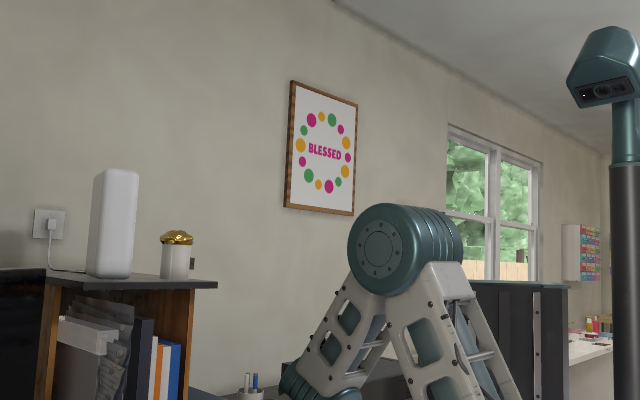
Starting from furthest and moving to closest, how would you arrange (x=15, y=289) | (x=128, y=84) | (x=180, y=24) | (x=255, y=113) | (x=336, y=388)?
(x=255, y=113), (x=180, y=24), (x=128, y=84), (x=15, y=289), (x=336, y=388)

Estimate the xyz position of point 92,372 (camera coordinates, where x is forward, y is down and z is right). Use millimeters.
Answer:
(1107, 359, -473)

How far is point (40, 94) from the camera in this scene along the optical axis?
59.92 inches

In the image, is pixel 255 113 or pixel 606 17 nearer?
pixel 255 113

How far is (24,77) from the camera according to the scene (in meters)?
1.493

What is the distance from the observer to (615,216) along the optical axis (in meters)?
0.744

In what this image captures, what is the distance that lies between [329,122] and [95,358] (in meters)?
1.549

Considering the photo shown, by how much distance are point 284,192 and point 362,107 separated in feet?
2.267

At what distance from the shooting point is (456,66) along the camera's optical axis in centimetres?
323.4

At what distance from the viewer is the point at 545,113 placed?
13.571 ft

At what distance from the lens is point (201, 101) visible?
192.4 centimetres

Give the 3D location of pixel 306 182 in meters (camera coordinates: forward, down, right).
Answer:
(2.277, -0.075, -0.058)

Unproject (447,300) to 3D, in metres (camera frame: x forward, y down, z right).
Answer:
(0.510, 0.096, 0.122)

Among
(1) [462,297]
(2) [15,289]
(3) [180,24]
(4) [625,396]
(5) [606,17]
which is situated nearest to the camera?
(1) [462,297]

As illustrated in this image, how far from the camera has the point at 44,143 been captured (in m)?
1.525

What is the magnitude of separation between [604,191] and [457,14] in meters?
3.744

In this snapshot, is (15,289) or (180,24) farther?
(180,24)

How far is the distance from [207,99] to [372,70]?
1046 mm

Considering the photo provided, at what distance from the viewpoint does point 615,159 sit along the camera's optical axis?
0.753 meters

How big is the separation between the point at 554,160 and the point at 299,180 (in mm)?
3109

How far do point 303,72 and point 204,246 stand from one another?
35.37 inches

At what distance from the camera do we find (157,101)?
1794mm

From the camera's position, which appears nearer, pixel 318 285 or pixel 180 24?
pixel 180 24
